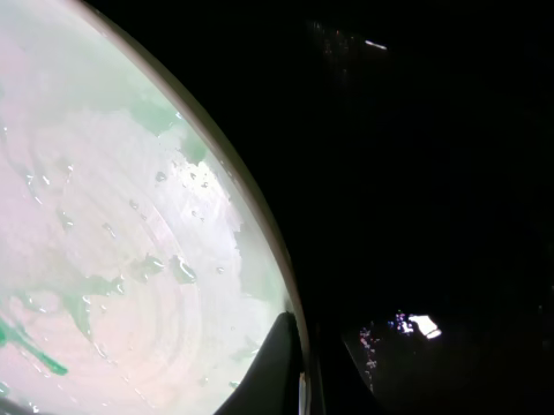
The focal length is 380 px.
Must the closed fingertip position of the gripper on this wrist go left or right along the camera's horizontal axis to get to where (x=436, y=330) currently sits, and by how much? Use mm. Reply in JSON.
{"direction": "right", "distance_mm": 33}

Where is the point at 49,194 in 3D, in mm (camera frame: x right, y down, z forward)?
(-69, -4, 117)

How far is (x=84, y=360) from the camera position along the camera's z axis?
145 mm

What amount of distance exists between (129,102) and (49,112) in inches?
1.11

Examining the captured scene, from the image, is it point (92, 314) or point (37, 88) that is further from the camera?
point (92, 314)

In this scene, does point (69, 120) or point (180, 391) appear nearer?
point (69, 120)

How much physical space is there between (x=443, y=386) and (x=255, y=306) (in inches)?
2.08

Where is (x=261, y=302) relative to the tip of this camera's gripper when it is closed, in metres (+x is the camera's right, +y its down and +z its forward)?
(-0.010, -0.008, 0.009)

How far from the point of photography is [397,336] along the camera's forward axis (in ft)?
0.300

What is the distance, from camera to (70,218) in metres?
0.117

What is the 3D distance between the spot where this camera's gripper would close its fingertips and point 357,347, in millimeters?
16

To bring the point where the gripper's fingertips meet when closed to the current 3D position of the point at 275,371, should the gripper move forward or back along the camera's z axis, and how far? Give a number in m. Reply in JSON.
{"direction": "back", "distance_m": 0.030}

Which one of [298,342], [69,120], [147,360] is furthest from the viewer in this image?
[147,360]

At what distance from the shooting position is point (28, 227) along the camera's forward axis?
12.7 cm

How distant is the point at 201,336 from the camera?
118mm

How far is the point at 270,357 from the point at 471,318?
47 mm

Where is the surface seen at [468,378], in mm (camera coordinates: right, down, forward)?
(47, 42, 88)

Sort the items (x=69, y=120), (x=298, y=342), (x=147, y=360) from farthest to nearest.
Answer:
(x=147, y=360), (x=69, y=120), (x=298, y=342)

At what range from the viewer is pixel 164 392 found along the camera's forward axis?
0.443ft

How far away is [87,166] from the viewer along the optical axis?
107mm

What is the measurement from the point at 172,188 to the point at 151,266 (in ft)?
0.094

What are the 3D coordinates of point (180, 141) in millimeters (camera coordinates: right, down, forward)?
(-23, -16, 92)

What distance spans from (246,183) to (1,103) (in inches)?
3.05

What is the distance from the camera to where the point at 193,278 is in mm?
110

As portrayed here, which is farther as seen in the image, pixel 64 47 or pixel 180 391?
pixel 180 391

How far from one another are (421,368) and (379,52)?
0.076 meters

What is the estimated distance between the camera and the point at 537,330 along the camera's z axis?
0.077 meters
